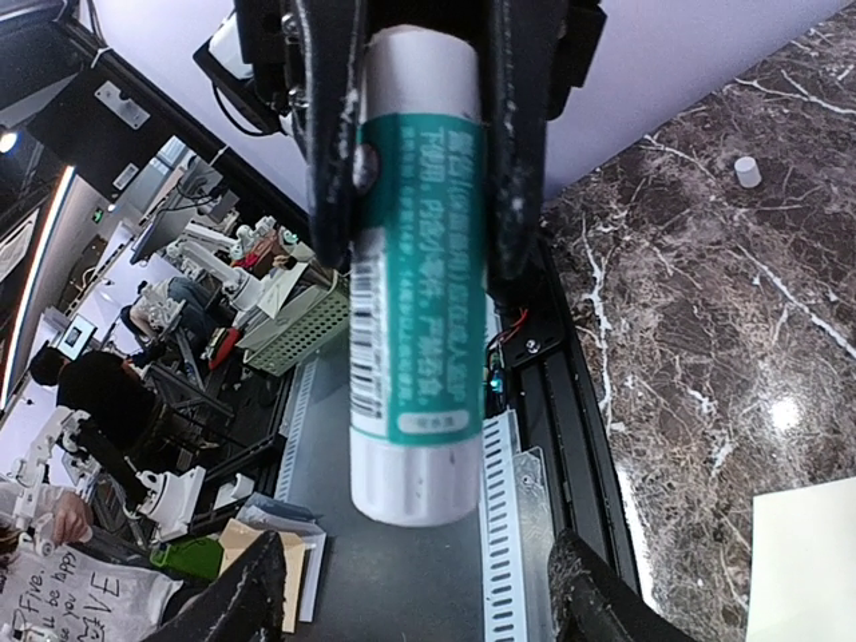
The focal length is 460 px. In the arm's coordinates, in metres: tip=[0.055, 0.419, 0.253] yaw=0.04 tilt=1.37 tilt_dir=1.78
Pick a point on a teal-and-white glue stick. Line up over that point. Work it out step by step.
Teal-and-white glue stick: pixel (417, 273)
Spot straight below the gripper: (668, 629)
Offset right in the picture: about 0.041 m (measured parallel to the ground, though from here the point appears left of the landing spot)
Offset up in the picture: about 0.016 m
Picture right, in the arm's axes = (cos(yaw), sin(yaw)) = (cos(0.04), sin(0.04)) = (0.999, 0.040)
Picture up, in the arm's axes = (-sin(yaw), cos(yaw)) = (-0.040, 0.999)
Move = offset right * picture right + offset up * picture up = 0.041 * (0.999, 0.040) + 0.016 * (-0.040, 0.999) = (0.040, 0.018) m
Goal = tip + move = (0.055, 0.419) + (0.040, 0.018) = (0.095, 0.437) m
Distance to move = sqrt(0.040^2 + 0.018^2) = 0.044 m
Lined up before the move (within 0.02 m)? 0.044 >= 0.02, so no
